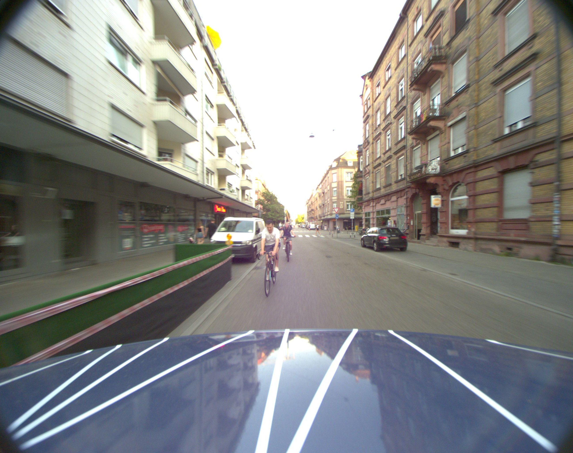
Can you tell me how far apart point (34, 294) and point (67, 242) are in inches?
136

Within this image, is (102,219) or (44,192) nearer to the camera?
(44,192)

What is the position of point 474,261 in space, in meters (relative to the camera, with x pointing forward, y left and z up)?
(8.58, -7.96, -1.39)

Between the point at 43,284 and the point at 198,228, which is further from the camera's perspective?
the point at 198,228

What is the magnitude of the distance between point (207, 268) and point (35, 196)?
5530 mm

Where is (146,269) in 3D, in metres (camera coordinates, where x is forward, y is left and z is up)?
(7.39, 5.20, -1.48)

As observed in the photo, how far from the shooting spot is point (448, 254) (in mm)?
10364

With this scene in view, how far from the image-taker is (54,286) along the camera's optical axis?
534 centimetres

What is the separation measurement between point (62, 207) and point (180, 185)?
4.09 metres

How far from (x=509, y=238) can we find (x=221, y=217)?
2056 cm

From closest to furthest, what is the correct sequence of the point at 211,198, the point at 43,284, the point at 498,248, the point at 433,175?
the point at 43,284
the point at 498,248
the point at 433,175
the point at 211,198

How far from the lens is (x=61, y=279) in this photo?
5924mm

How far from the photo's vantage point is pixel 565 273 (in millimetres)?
6423

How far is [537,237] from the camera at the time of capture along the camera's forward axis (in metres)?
7.77

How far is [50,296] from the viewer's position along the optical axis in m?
4.61

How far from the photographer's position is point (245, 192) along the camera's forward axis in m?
27.5

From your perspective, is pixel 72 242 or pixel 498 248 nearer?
pixel 72 242

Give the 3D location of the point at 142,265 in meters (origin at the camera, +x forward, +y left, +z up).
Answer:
(8.04, 5.80, -1.45)

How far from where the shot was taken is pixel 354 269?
24.6ft

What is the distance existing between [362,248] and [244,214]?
60.4 feet

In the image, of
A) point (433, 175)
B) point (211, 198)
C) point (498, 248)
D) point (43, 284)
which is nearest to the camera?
point (43, 284)

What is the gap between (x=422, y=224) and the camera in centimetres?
1611

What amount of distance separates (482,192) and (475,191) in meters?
0.30
